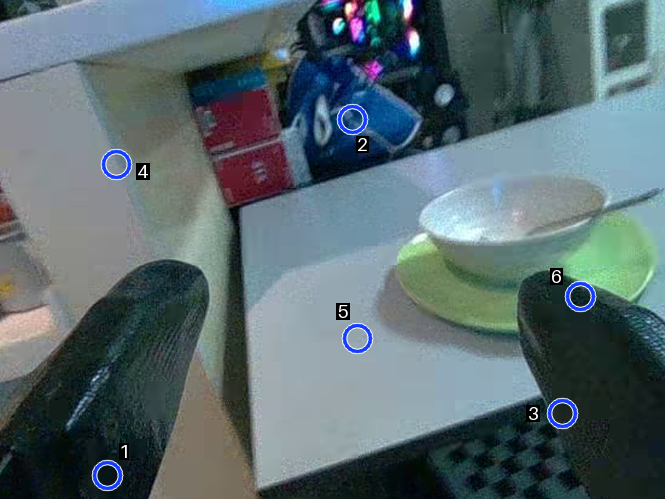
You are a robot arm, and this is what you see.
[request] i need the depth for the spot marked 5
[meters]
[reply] about 0.409 m
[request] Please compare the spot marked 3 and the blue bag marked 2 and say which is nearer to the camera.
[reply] the spot marked 3
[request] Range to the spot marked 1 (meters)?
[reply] about 0.063 m
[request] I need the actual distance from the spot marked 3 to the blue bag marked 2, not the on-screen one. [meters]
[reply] about 0.922 m
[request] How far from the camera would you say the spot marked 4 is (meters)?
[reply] about 0.370 m
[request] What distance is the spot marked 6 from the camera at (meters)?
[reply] about 0.083 m
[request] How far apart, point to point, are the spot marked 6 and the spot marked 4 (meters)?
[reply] about 0.361 m
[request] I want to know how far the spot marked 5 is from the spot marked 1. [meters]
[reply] about 0.352 m
